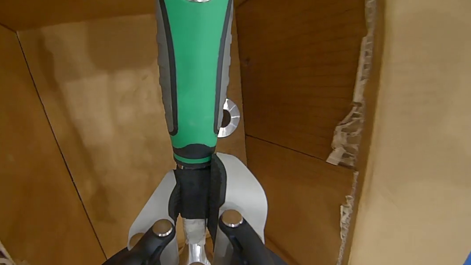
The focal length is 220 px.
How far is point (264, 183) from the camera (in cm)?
27.5
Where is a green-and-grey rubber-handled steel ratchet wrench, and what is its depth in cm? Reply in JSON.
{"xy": [193, 14], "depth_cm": 7.1}
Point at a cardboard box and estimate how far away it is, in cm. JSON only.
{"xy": [362, 35], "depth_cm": 12.6}
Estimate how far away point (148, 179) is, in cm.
26.3
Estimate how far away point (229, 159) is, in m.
0.110
